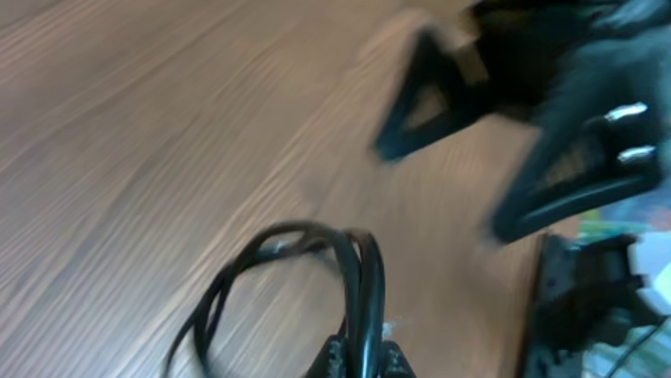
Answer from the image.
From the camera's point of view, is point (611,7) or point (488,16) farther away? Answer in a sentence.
The more distant is point (488,16).

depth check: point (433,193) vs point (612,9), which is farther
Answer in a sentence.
Point (433,193), it's more distant.

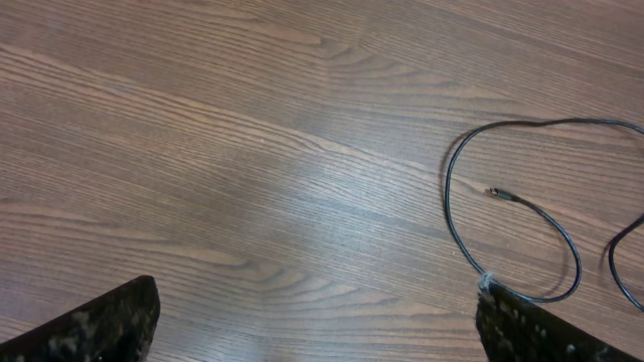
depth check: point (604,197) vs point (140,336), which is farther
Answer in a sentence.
Point (604,197), it's more distant.

